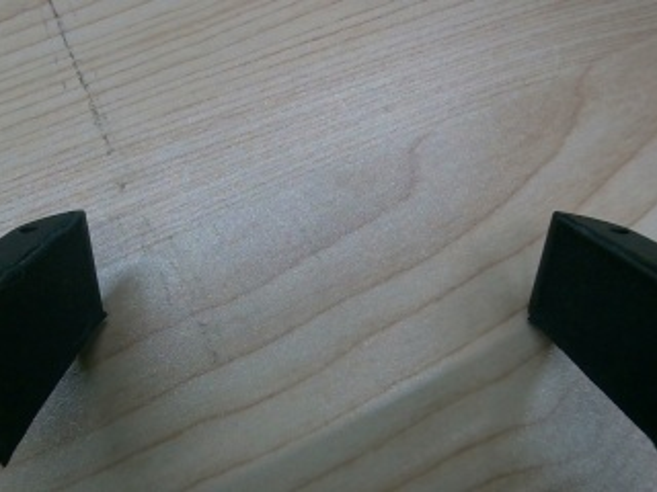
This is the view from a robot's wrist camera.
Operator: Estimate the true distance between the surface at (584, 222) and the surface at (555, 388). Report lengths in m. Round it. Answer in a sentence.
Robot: A string stretched from the surface at (584, 222) to the surface at (555, 388) would measure 0.04 m.
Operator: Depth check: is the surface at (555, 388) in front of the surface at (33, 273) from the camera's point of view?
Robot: no
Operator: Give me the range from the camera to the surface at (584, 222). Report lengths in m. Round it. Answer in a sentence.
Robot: The z-distance from the camera to the surface at (584, 222) is 0.08 m.
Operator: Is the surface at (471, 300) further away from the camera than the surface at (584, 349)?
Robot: yes
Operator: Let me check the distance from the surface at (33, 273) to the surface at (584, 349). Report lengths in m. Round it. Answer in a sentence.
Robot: The distance of the surface at (33, 273) from the surface at (584, 349) is about 0.09 m.
